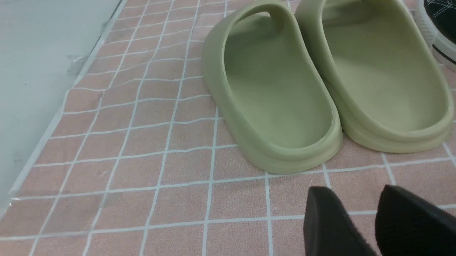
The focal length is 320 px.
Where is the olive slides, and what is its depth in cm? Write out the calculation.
Location: (278, 89)
Edges: (220, 112), (316, 70)
Apparent size = √((316 − 220)² + (112 − 70)²) = 105 px
Actual size ≈ 9.6 cm
Depth = focal length × actual size ÷ apparent size = 320 × 9.6 ÷ 105 = 29.3 cm
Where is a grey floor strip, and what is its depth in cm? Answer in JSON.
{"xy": [32, 71], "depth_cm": 51.6}
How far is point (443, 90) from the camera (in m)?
0.26
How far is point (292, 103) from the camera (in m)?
0.30
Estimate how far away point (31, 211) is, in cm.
29.6
